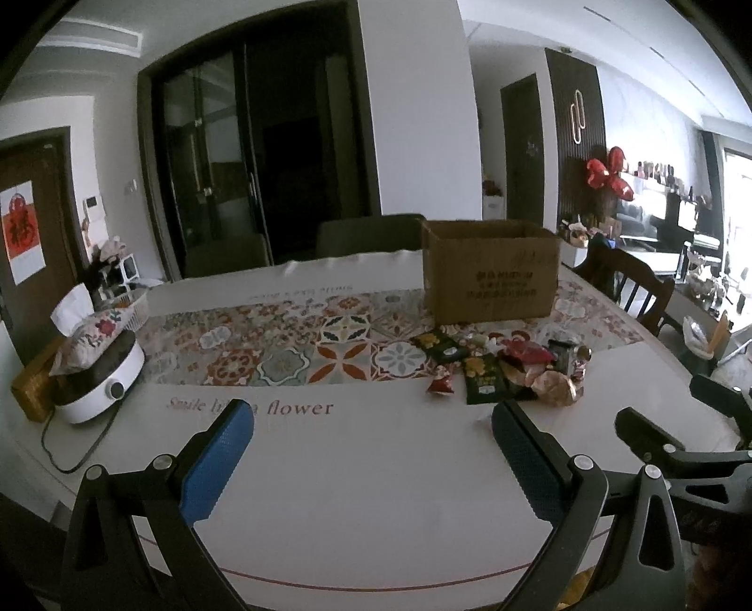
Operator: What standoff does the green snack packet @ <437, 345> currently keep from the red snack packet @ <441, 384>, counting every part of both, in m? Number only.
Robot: 0.008
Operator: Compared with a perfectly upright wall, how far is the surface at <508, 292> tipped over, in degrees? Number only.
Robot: 2
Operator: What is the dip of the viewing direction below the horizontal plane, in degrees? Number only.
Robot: 27
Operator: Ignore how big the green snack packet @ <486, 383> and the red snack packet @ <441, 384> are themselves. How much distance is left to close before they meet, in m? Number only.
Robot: 0.020
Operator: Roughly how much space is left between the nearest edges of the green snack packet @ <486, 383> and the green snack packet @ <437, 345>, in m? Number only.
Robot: 0.013
